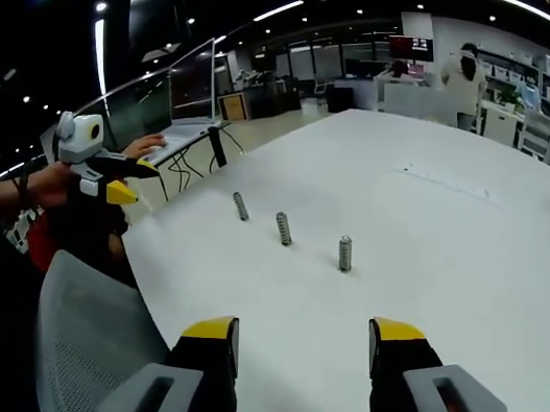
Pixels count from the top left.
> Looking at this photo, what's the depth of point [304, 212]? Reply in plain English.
The depth of point [304, 212] is 40.5 cm.
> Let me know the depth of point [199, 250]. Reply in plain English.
The camera sees point [199, 250] at a depth of 37.8 cm.
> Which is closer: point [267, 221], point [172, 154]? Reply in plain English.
Of point [267, 221] and point [172, 154], the one in front from the camera's view is point [267, 221].
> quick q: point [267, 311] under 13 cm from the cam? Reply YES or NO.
NO
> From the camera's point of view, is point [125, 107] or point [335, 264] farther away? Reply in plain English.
Of point [335, 264] and point [125, 107], the camera is farther from point [125, 107].
